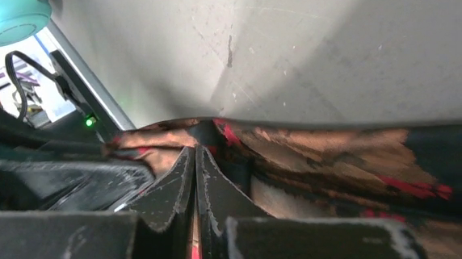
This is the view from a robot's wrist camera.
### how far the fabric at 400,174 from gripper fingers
3.4 inches

